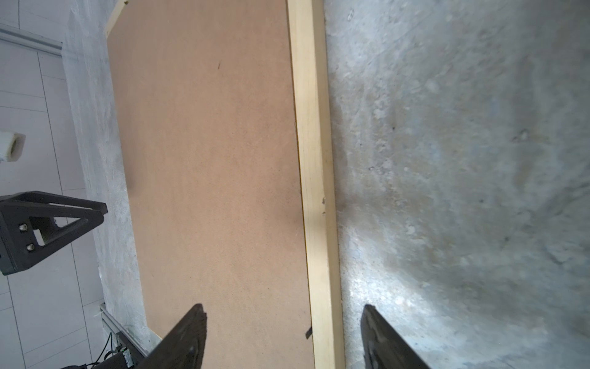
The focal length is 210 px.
(1) Is the brown board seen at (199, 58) right of the gripper or left of it?
Solution: Left
(2) If the hand keeps moving straight where it points, how far until the fingertips are level with the brown board? (Unit: centimeters)
Solution: 15.6 cm
